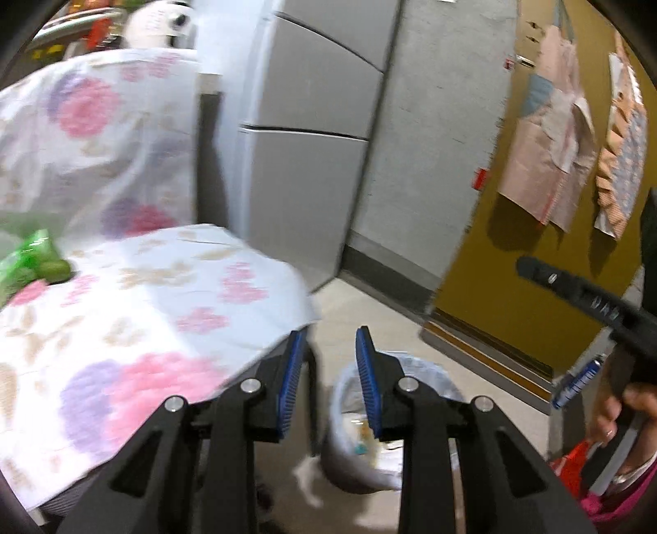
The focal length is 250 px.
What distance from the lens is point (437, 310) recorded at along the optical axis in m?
0.967

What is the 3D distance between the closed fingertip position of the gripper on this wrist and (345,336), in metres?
0.757

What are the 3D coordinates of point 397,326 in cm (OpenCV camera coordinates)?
(27.3, 19.2, 95.4)

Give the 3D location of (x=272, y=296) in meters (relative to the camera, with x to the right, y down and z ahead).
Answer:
(-0.055, 0.019, 0.247)

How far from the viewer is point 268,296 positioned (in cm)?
24.6

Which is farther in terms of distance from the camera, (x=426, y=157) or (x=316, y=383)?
(x=426, y=157)

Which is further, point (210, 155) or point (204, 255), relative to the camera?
point (210, 155)

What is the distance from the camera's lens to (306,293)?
0.281m

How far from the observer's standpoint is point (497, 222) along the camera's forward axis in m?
0.668

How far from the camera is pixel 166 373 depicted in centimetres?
15.6

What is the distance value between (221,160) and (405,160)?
639 mm

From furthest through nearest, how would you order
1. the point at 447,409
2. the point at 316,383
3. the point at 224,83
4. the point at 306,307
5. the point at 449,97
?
the point at 449,97 > the point at 224,83 > the point at 316,383 > the point at 306,307 > the point at 447,409

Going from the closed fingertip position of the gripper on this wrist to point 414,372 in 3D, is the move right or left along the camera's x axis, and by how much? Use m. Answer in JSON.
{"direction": "right", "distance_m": 0.178}

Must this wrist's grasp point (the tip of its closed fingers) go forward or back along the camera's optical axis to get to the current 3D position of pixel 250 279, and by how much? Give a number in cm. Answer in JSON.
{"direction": "forward", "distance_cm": 13.4}

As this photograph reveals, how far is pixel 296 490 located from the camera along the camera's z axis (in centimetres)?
42.5

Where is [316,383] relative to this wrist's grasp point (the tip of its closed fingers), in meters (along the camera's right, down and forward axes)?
(-0.013, 0.093, 0.159)

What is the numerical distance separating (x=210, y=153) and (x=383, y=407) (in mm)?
664

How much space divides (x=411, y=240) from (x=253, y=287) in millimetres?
819

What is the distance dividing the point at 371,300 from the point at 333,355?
357 mm

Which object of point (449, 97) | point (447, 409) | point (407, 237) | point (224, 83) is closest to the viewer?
point (447, 409)

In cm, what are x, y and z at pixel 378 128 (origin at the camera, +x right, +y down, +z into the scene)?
(19.4, -56.6, 83.1)

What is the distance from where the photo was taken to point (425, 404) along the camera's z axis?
6.7cm

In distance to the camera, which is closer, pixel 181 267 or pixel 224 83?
pixel 181 267

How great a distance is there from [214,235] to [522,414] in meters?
1.134

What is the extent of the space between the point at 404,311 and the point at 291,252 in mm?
563

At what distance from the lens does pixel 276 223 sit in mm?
636

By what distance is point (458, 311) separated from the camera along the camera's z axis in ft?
2.893
